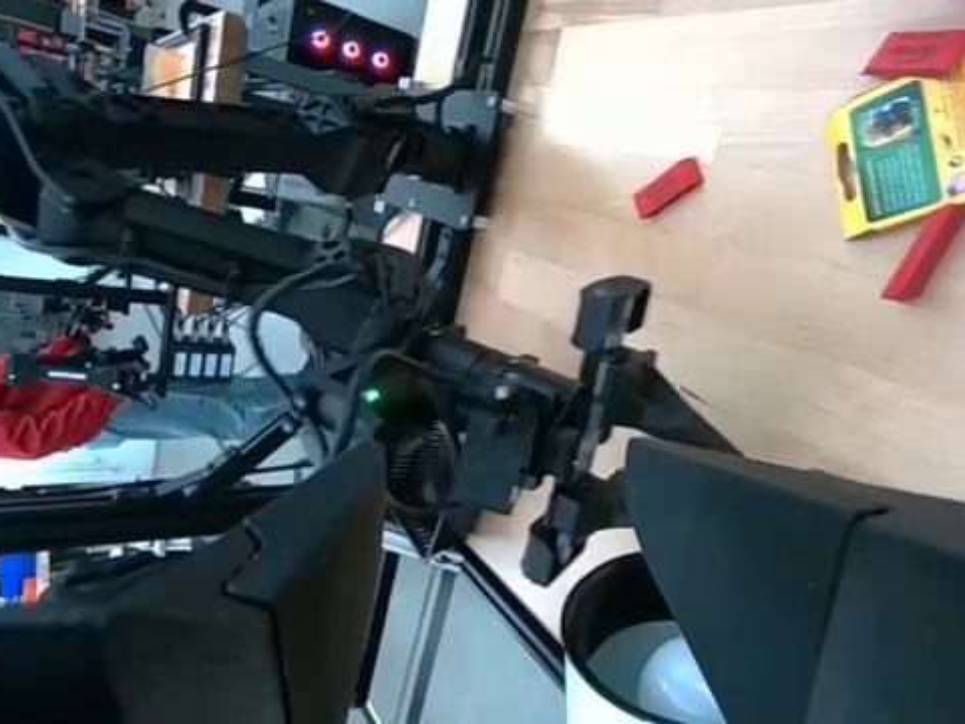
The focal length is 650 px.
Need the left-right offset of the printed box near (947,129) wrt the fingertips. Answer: Around 22.1 cm to the right.
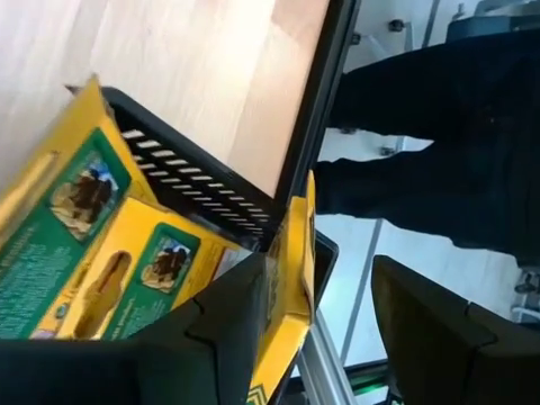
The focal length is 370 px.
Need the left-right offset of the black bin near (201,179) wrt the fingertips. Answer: Around 4.6 cm to the left.
